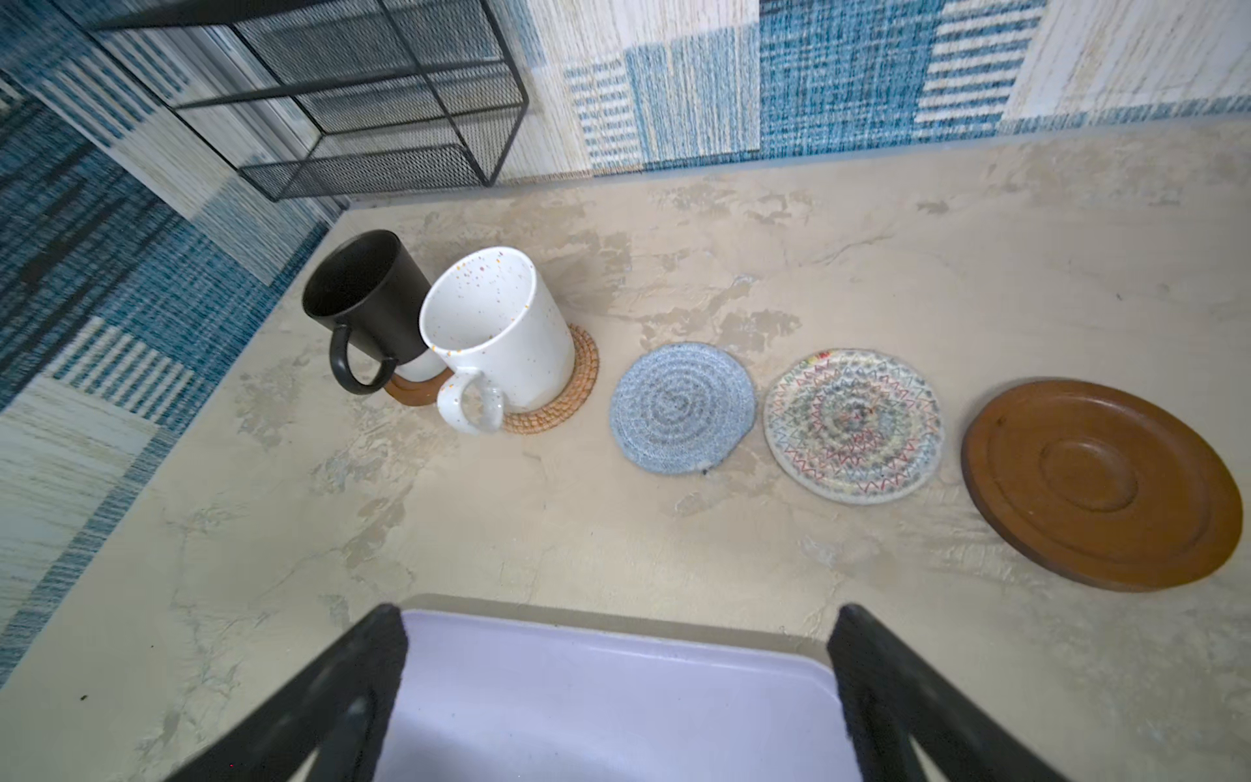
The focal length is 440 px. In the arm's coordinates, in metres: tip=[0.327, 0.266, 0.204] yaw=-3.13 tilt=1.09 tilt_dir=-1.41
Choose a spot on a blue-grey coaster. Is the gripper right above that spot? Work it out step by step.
Blue-grey coaster: at (684, 397)
Going straight down, the gripper lands at: (707, 681)
Offset right in the picture ≈ 0.005 m, after correcting for the viewing angle (in raw pixels, the point is left of the landing spot)
Offset up in the picture ≈ 0.169 m
Picture right, in the arm's axes = (cos(yaw), sin(yaw)) = (cos(-3.13), sin(-3.13)) = (-1.000, -0.012)
Picture up, in the arm's axes = (-sin(yaw), cos(yaw)) = (0.012, -1.000)
Move = offset right × picture right + offset up × picture up = 0.005 × (-1.000, -0.012) + 0.169 × (0.012, -1.000) = (-0.003, -0.169) m
Goal = tip + move = (0.327, 0.266) + (-0.003, -0.169) = (0.324, 0.097) m
Distance to move = √((-0.003)² + (-0.169)²) = 0.169 m
Lined up (within 0.02 m)? 0.169 ≥ 0.02, so no
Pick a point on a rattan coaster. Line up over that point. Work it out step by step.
Rattan coaster: at (554, 414)
Going straight down, the gripper lands at: (707, 681)
Offset right in the picture ≈ -0.102 m
Offset up in the picture ≈ 0.176 m
Picture right, in the arm's axes = (cos(yaw), sin(yaw)) = (cos(-3.13), sin(-3.13)) = (-1.000, -0.012)
Picture up, in the arm's axes = (-sin(yaw), cos(yaw)) = (0.012, -1.000)
Move = offset right × picture right + offset up × picture up = -0.102 × (-1.000, -0.012) + 0.176 × (0.012, -1.000) = (0.104, -0.175) m
Goal = tip + move = (0.327, 0.266) + (0.104, -0.175) = (0.431, 0.091) m
Distance to move = √(0.104² + (-0.175)²) = 0.204 m
Already lined up (within 0.02 m)? 0.204 ≥ 0.02, so no
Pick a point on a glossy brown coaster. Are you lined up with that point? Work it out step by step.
Glossy brown coaster: at (1096, 481)
Going straight down, the gripper lands at: (707, 681)
Offset right in the picture ≈ 0.220 m
Offset up in the picture ≈ 0.080 m
Picture right, in the arm's axes = (cos(yaw), sin(yaw)) = (cos(-3.13), sin(-3.13)) = (-1.000, -0.012)
Picture up, in the arm's axes = (-sin(yaw), cos(yaw)) = (0.012, -1.000)
Move = offset right × picture right + offset up × picture up = 0.220 × (-1.000, -0.012) + 0.080 × (0.012, -1.000) = (-0.219, -0.083) m
Goal = tip + move = (0.327, 0.266) + (-0.219, -0.083) = (0.108, 0.183) m
Distance to move = √((-0.219)² + (-0.083)²) = 0.234 m
Lined up (within 0.02 m)? 0.234 ≥ 0.02, so no
